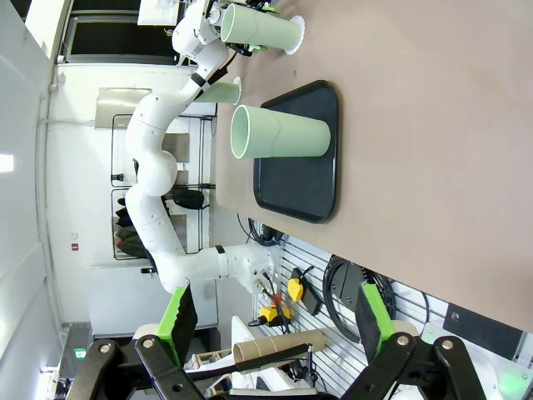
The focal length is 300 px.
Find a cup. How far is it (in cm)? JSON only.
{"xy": [278, 132], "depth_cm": 46.0}
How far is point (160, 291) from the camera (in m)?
4.122
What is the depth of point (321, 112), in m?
0.535
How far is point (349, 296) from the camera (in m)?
0.678
